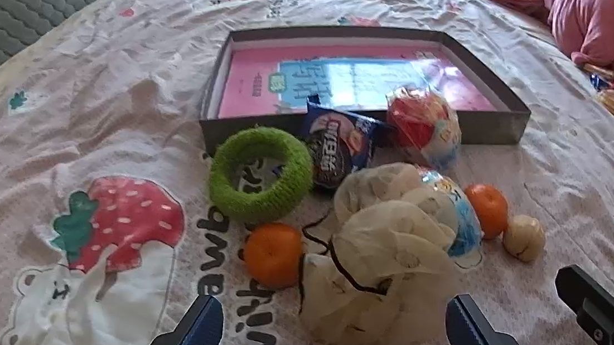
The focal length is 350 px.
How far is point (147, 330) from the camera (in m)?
0.160
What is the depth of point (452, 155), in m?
0.242
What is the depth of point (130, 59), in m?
0.365
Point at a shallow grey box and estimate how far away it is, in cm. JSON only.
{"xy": [502, 126], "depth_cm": 29.3}
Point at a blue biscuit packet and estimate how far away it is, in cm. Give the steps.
Pixel: (338, 138)
Edges: (317, 185), (347, 112)
Size in the image = √((347 − 317)² + (185 − 112)²) = 79 px
True size ≈ 5.3 cm
Distance from the camera = focal length × true size / size in the image = 350 × 5.3 / 79 = 23.5 cm
